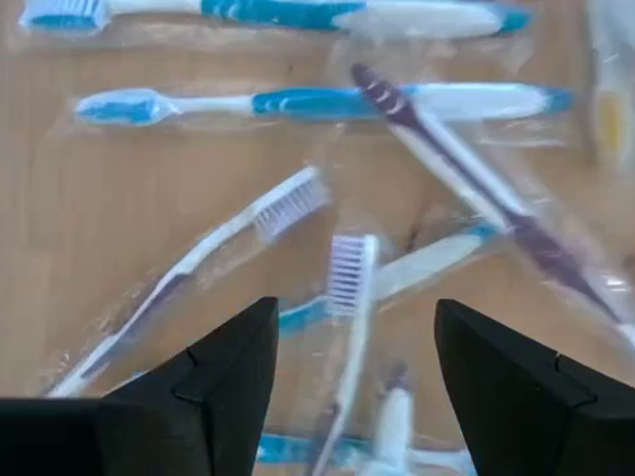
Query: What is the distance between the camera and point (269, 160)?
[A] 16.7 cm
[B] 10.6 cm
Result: [A] 16.7 cm
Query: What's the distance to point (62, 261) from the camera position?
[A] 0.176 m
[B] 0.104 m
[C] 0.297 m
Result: [A] 0.176 m
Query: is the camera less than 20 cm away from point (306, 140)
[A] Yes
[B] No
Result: [A] Yes
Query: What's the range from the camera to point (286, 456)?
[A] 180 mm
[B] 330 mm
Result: [A] 180 mm
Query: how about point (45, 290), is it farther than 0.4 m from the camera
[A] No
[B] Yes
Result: [A] No
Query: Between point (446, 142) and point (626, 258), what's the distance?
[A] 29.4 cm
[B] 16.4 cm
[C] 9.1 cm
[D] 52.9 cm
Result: [C] 9.1 cm
